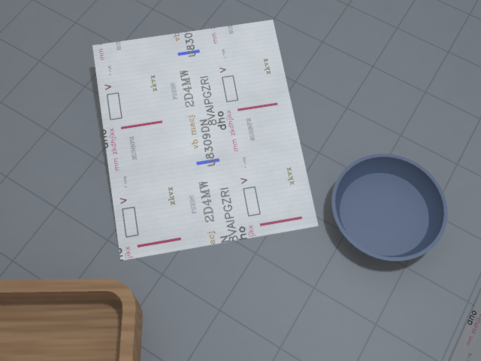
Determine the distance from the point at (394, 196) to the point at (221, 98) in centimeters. 15.9
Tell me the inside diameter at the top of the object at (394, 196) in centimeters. 8.1
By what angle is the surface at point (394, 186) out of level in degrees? 0
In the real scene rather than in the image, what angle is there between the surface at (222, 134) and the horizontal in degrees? 10
